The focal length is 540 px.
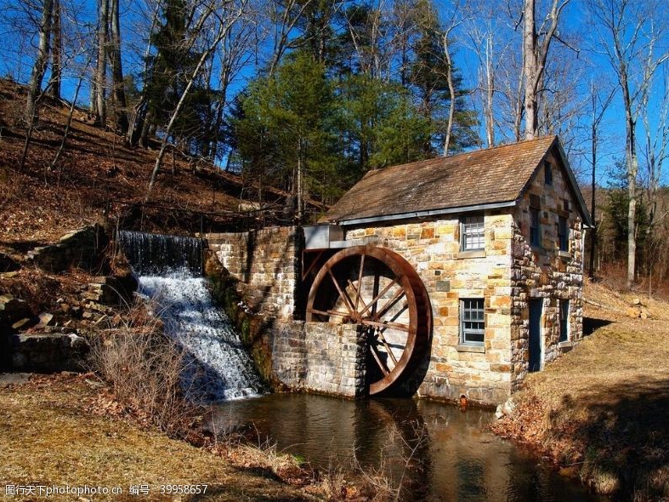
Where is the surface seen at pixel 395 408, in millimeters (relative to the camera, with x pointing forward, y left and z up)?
(11065, -1262, -3248)

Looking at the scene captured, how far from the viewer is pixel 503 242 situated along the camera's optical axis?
1108 centimetres

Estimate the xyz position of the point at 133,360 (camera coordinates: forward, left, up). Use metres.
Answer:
(7.61, 2.85, -1.55)

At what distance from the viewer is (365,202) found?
47.1 ft

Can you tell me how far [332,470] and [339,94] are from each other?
57.5 ft

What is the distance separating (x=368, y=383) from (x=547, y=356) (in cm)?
413

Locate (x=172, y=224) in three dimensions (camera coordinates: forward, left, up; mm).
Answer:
(17615, 5287, 877)

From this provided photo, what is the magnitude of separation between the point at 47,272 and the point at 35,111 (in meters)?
7.28

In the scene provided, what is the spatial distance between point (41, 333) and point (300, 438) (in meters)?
4.53

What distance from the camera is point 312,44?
26.8m

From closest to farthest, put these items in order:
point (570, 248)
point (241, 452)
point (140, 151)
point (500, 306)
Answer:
point (241, 452), point (500, 306), point (570, 248), point (140, 151)

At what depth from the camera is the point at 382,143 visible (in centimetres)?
1948

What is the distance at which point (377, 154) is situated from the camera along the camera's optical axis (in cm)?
1957

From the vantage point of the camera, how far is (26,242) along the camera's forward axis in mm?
12020

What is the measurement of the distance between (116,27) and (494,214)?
20.6 m

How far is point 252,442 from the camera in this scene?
27.1 ft

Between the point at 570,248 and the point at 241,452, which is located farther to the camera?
the point at 570,248

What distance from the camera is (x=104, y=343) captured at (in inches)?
331

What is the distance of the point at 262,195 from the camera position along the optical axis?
23560 mm

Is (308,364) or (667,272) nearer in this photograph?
(308,364)

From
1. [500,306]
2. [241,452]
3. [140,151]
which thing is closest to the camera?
[241,452]

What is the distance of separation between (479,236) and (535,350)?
284 centimetres

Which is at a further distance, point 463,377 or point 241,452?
point 463,377
